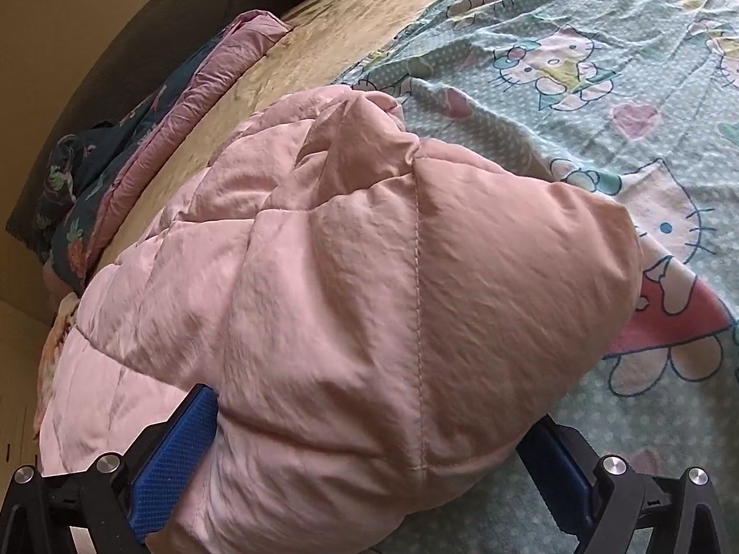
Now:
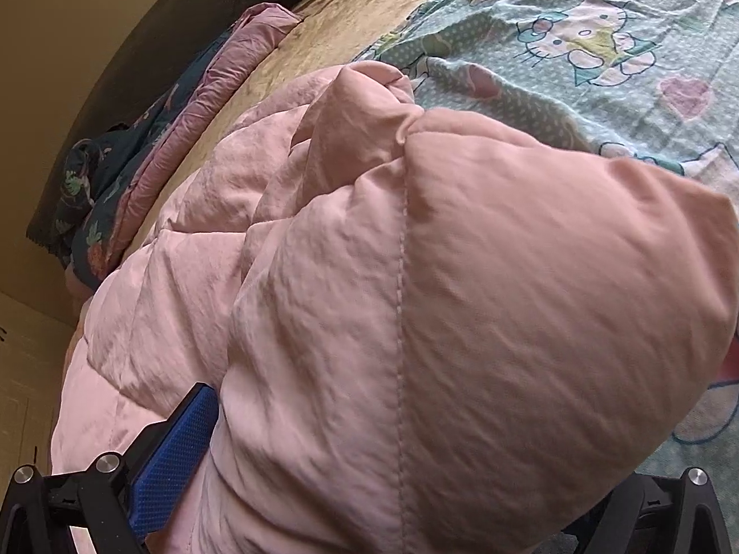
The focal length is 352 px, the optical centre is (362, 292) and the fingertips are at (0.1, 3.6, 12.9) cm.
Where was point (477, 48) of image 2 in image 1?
[456, 72]
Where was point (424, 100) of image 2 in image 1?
[406, 117]
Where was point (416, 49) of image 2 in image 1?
[401, 70]
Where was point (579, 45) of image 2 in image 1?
[546, 73]
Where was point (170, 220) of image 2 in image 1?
[182, 212]
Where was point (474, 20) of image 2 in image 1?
[456, 46]
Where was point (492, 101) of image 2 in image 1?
[465, 121]
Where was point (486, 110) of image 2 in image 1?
[460, 130]
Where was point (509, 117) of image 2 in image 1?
[479, 136]
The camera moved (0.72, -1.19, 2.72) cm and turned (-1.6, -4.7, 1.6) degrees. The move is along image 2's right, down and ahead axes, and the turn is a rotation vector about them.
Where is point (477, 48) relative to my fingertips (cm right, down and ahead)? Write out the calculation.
Same point in image 1: (456, 72)
Lens distortion: too large to triangulate
Depth by eye ~ 19.6 cm
Right of the camera ~ 8.2 cm
Down from the camera ~ -17.4 cm
Offset = (right, down, depth) - fingertips = (8.2, -17.4, 19.6) - (0.1, 3.6, 12.9) = (8.1, -21.0, 6.7) cm
Between the fingers? no
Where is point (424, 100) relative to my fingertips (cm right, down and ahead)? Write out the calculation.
Same point in image 1: (406, 117)
Lens distortion: too large to triangulate
Depth by eye ~ 21.2 cm
Right of the camera ~ 4.3 cm
Down from the camera ~ -13.1 cm
Offset = (right, down, depth) - fingertips = (4.3, -13.1, 21.2) - (0.1, 3.6, 12.9) = (4.2, -16.7, 8.3) cm
Between the fingers? no
